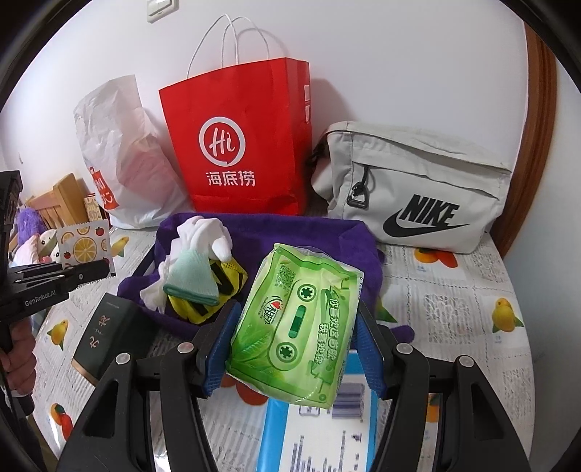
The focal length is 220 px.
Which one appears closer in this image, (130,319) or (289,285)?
(289,285)

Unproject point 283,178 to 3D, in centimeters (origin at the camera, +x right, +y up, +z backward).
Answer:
(-1.8, 10.5, -33.0)

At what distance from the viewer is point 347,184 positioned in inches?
12.77

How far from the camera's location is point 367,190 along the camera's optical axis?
30.5 cm

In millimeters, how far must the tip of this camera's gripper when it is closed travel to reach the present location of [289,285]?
29

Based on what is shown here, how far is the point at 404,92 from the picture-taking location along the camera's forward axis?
29.5 centimetres

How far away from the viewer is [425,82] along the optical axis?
269mm

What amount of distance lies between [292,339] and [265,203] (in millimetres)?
302

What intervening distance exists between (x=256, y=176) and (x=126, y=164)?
248 millimetres

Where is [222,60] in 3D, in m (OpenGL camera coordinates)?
(-0.141, 0.363, -0.306)

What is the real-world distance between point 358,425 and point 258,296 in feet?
0.43

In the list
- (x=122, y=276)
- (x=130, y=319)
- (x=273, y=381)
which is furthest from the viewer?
(x=122, y=276)

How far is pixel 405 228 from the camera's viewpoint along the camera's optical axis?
1.005ft

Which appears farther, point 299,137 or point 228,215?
point 228,215

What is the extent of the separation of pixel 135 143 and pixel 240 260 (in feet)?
0.99

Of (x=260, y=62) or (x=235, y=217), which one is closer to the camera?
(x=260, y=62)

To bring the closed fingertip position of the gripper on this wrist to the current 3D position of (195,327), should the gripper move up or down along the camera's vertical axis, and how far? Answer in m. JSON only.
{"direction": "down", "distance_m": 0.053}

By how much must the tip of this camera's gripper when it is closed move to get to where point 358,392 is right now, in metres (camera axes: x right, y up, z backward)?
(0.049, -0.078, -0.015)

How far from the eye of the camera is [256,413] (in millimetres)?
180

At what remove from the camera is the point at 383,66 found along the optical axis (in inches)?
10.76

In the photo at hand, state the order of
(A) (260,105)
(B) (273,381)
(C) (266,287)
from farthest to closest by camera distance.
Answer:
(A) (260,105)
(C) (266,287)
(B) (273,381)

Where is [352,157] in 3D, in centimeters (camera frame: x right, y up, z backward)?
(8.3, 13.0, -30.0)

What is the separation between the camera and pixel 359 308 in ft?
0.33

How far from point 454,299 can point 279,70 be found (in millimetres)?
394

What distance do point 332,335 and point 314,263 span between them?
3.8 cm

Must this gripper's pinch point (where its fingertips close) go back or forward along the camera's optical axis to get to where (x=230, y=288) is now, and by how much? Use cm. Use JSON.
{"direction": "forward", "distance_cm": 15.0}

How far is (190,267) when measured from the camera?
0.25 meters
